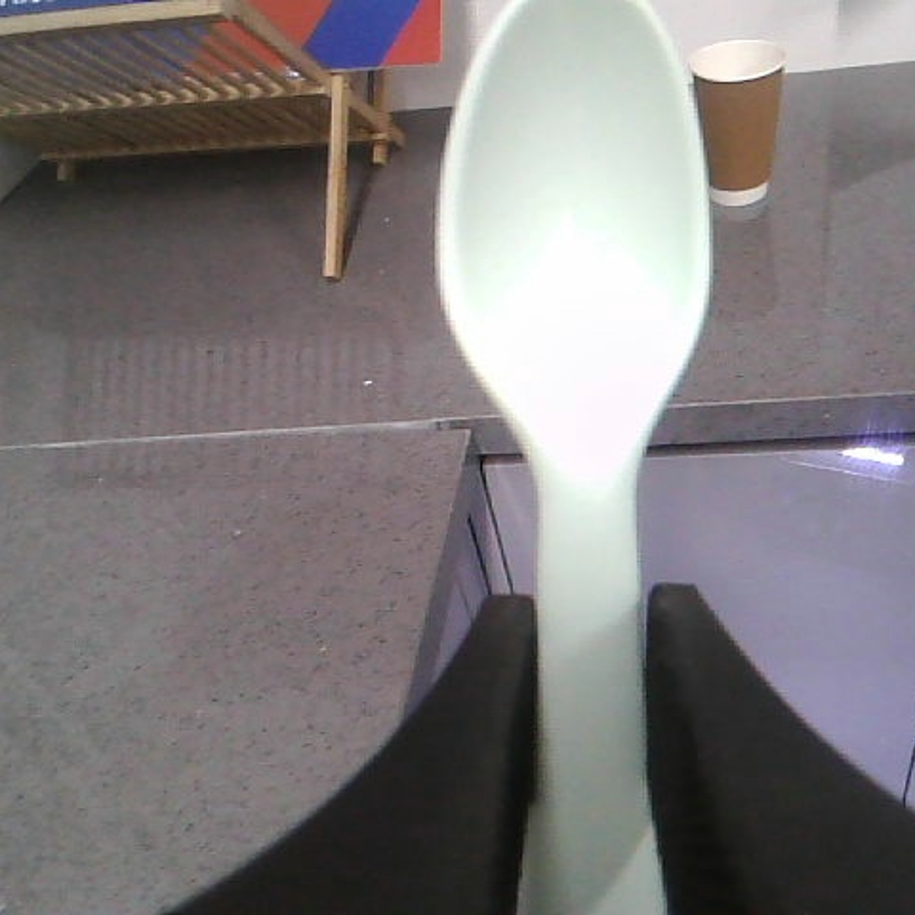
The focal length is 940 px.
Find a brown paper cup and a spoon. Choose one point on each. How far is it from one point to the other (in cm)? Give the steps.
Brown paper cup: at (740, 75), depth: about 87.8 cm
Spoon: at (574, 248), depth: about 15.1 cm
Difference across the image: about 32.8 cm
Depth difference = 87.8 - 15.1 = 72.7 cm
Straight-line distance = sqrt(difference across the image^2 + depth difference^2) = sqrt(32.8^2 + 72.7^2) = 79.8 cm
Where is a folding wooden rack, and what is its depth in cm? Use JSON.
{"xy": [155, 77], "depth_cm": 84.4}
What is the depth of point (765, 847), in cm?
6.6
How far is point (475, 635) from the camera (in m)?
0.10
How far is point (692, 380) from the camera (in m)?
0.72
